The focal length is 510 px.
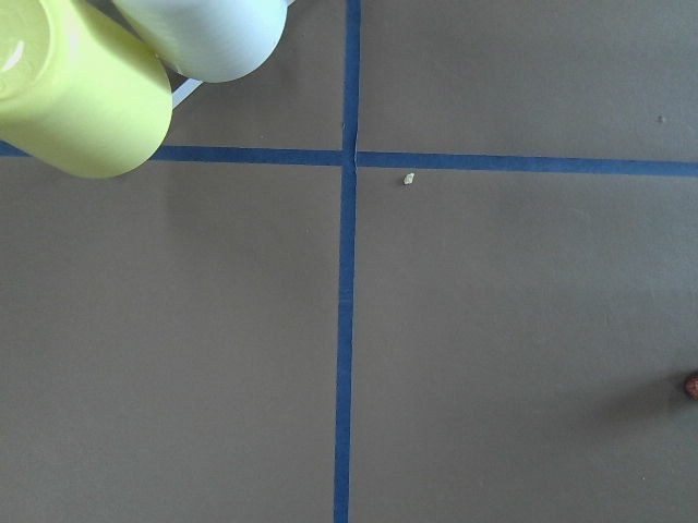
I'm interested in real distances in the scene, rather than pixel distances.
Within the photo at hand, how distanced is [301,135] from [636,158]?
221 millimetres

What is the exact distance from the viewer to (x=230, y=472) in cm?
33.4

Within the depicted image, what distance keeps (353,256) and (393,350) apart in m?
0.067

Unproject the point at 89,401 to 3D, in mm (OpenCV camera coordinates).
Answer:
(-169, 89, 330)

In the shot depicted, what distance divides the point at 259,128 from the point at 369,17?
0.100 metres

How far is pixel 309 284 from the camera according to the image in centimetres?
33.2

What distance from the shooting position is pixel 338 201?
33.0 cm

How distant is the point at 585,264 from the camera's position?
0.335 meters

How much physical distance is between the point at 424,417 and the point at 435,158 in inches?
6.73

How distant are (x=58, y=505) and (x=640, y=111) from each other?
46.3 cm

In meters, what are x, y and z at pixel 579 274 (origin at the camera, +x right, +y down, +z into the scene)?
(0.152, 0.006, 0.335)

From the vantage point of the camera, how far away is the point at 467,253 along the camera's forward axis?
33.3cm

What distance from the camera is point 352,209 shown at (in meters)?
0.331

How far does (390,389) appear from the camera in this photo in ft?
1.098

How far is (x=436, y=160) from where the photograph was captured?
0.331m

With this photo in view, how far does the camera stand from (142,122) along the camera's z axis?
0.228m

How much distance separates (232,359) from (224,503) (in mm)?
97

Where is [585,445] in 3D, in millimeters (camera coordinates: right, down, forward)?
(158, 121, 339)
